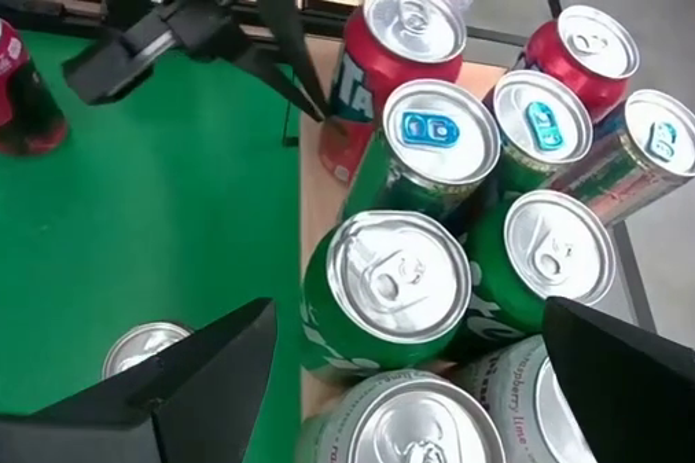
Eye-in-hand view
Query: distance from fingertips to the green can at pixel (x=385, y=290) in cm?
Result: About 5.3 centimetres.
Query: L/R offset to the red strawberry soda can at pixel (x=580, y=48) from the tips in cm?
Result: Right by 10.2 centimetres.
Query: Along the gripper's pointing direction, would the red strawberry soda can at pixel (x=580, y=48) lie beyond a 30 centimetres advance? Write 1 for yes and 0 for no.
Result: 0
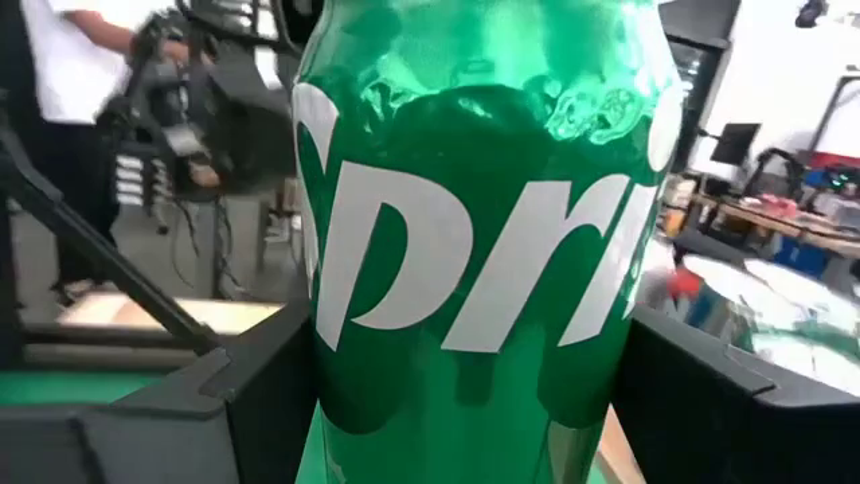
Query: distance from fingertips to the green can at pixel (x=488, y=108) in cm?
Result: About 6.2 centimetres.
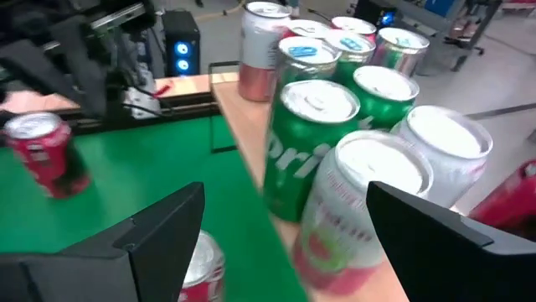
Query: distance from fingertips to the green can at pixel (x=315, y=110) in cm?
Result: About 9.1 centimetres.
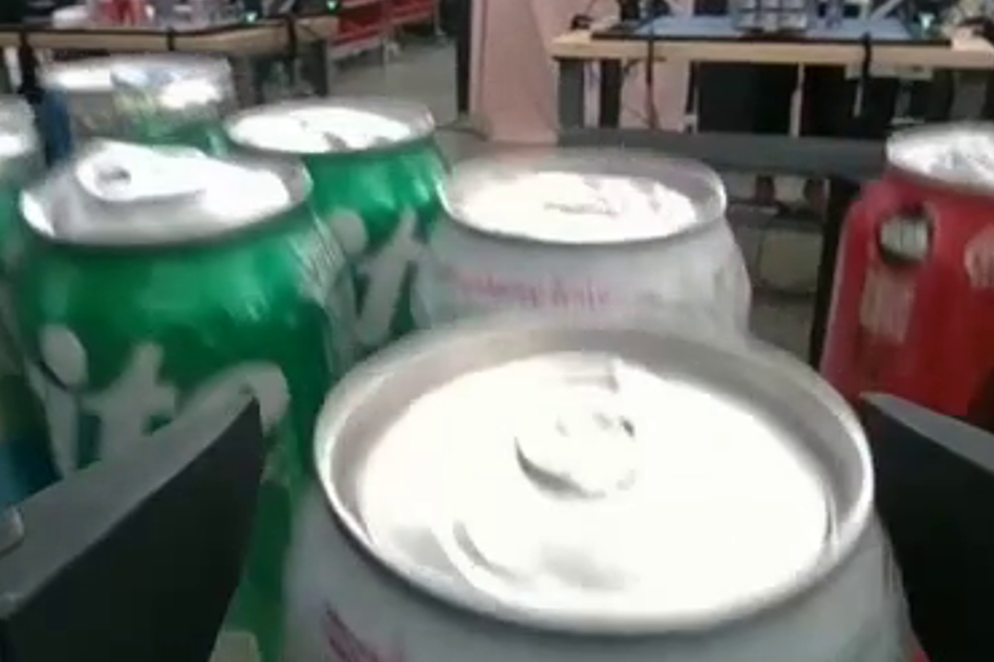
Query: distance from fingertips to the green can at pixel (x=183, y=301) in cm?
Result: About 8.0 centimetres.
